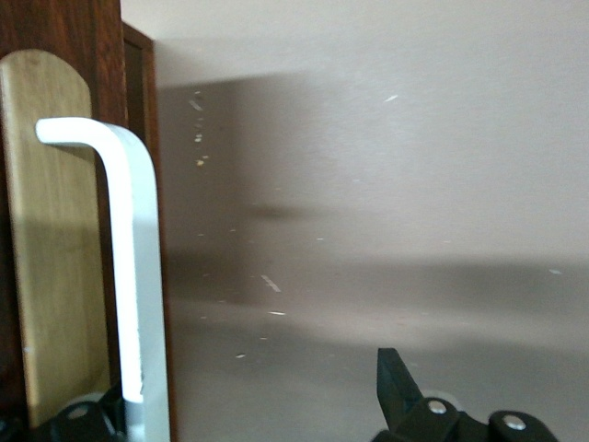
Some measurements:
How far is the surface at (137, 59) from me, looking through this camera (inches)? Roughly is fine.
The surface at (137, 59) sits about 10 in away.

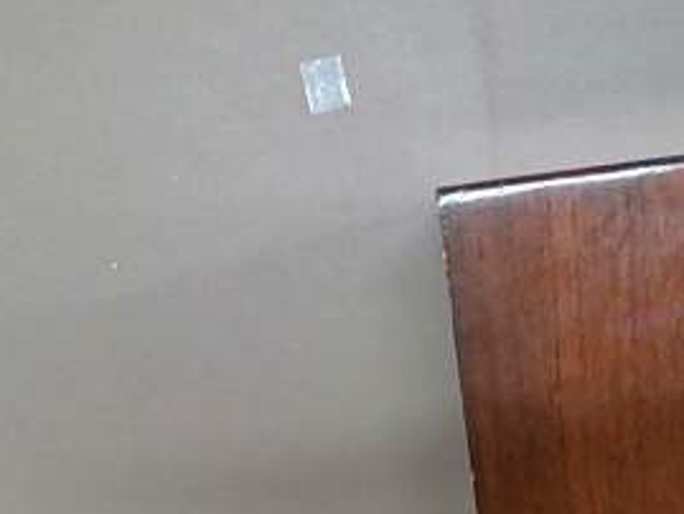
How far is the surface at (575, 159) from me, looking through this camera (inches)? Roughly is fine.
The surface at (575, 159) sits about 23 in away.

